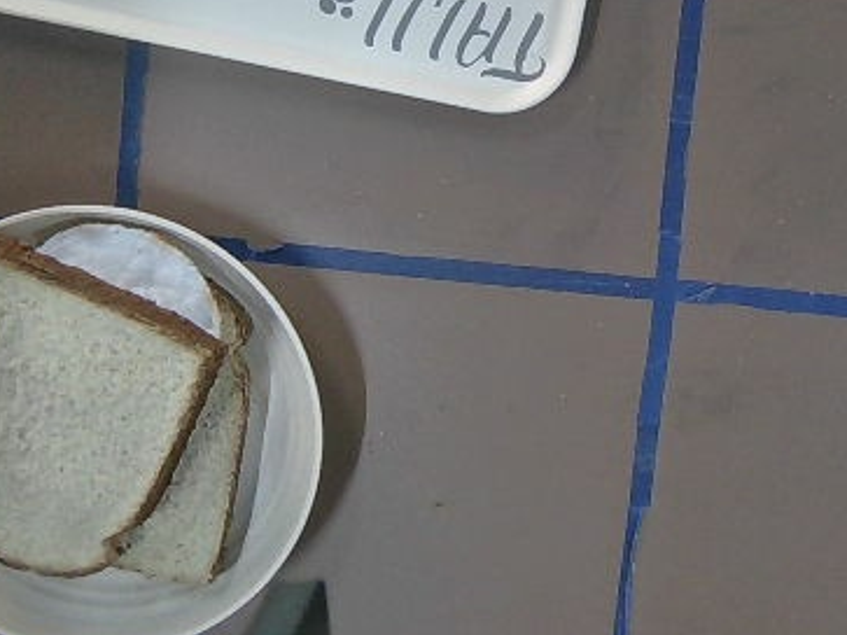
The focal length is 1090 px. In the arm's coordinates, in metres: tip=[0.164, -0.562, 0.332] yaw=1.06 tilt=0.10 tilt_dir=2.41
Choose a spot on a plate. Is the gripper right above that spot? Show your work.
Plate: pixel (113, 610)
Where the gripper would land: (586, 322)
Offset right in the picture: about -0.218 m
Offset up in the picture: about -0.127 m
Picture right, in the arm's axes = (cos(yaw), sin(yaw)) = (cos(1.06), sin(1.06)) = (0.489, 0.872)
Picture up, in the arm's axes = (-sin(yaw), cos(yaw)) = (-0.872, 0.489)
Move = offset right * picture right + offset up * picture up = -0.218 * (0.489, 0.872) + (-0.127) * (-0.872, 0.489) = (0.004, -0.252) m
Goal = tip + move = (0.164, -0.562) + (0.004, -0.252) = (0.168, -0.814) m
Distance to move = sqrt(0.004^2 + (-0.252)^2) = 0.252 m
Lined up (within 0.02 m)? 0.252 >= 0.02, so no
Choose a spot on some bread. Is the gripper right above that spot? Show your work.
Bread: pixel (71, 384)
Where the gripper would land: (586, 322)
Offset right in the picture: about -0.215 m
Offset up in the picture: about -0.016 m
Picture right, in the arm's axes = (cos(yaw), sin(yaw)) = (cos(1.06), sin(1.06)) = (0.489, 0.872)
Picture up, in the arm's axes = (-sin(yaw), cos(yaw)) = (-0.872, 0.489)
Move = offset right * picture right + offset up * picture up = -0.215 * (0.489, 0.872) + (-0.016) * (-0.872, 0.489) = (-0.091, -0.195) m
Goal = tip + move = (0.164, -0.562) + (-0.091, -0.195) = (0.073, -0.757) m
Distance to move = sqrt((-0.091)^2 + (-0.195)^2) = 0.215 m
Lined up (within 0.02 m)? 0.215 >= 0.02, so no
